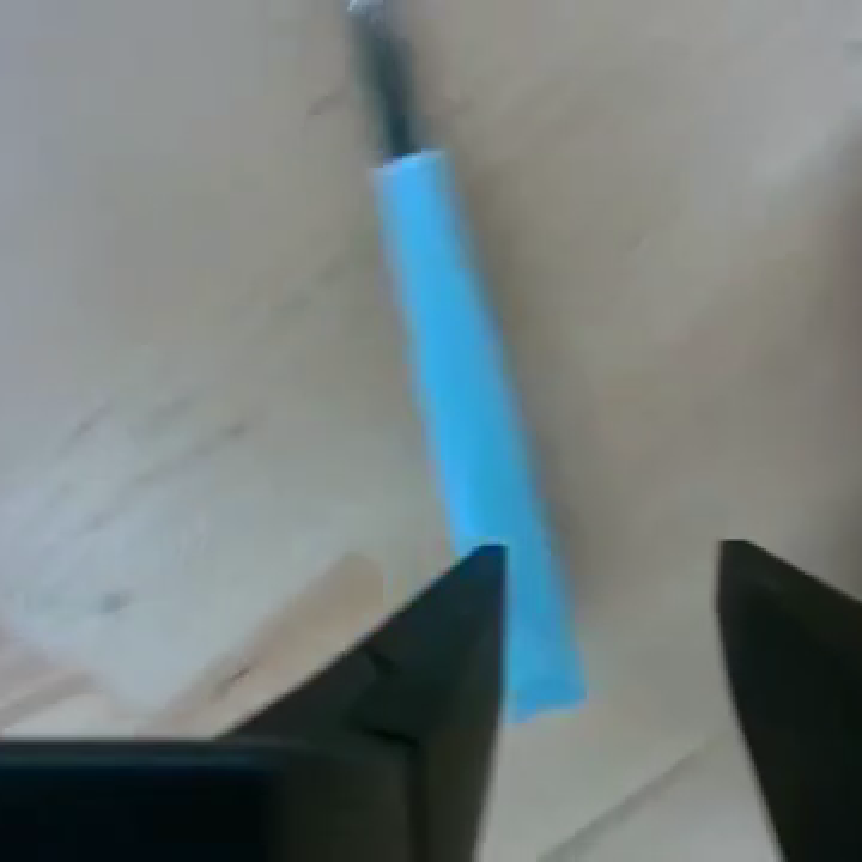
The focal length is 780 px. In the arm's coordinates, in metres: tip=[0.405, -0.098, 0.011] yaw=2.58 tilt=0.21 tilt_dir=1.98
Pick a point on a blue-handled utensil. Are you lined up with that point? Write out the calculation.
Blue-handled utensil: pixel (465, 468)
Going straight down, the gripper lands at: (577, 486)
Gap right in the image ~ -0.020 m
Gap up in the image ~ 0.012 m
Image right, in the arm's axes = (cos(yaw), sin(yaw)) = (cos(2.58), sin(2.58)) = (-0.846, 0.533)
Image up, in the arm's axes = (-sin(yaw), cos(yaw)) = (-0.533, -0.846)
Move = gap right * image right + gap up * image up = -0.020 * (-0.846, 0.533) + 0.012 * (-0.533, -0.846) = (0.011, -0.021) m
Target = tip + move = (0.405, -0.098) + (0.011, -0.021) = (0.416, -0.119) m
Distance to move = sqrt(0.011**2 + (-0.021)**2) = 0.024 m
Lined up (within 0.02 m)? 0.024 >= 0.02, so no
